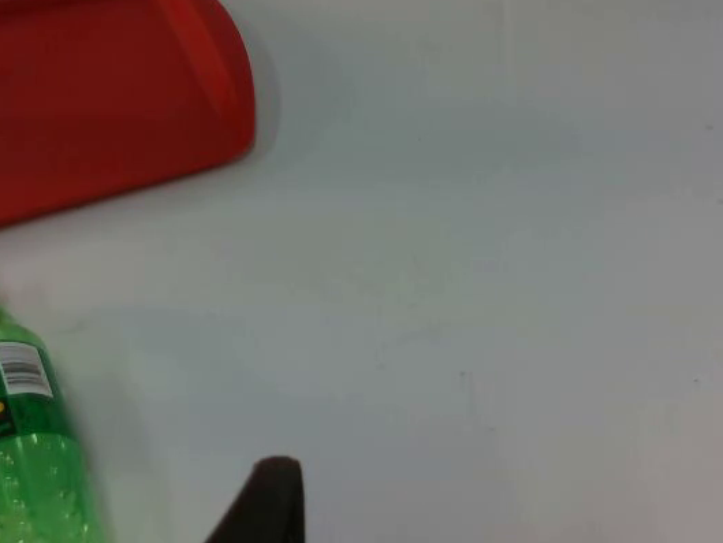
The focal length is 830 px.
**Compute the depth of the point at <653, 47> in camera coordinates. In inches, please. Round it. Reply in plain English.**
Along the camera's viewing axis, the point at <653, 47> is 26 in out.

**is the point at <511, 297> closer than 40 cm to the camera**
nope

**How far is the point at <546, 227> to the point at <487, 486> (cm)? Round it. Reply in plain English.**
The point at <546, 227> and the point at <487, 486> sit about 19 cm from each other.

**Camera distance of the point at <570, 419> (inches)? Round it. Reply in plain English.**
The distance between the lens and the point at <570, 419> is 18 in.

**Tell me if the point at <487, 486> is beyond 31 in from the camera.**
nope

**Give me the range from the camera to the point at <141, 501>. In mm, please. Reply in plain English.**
Looking through the camera, the point at <141, 501> is about 416 mm away.

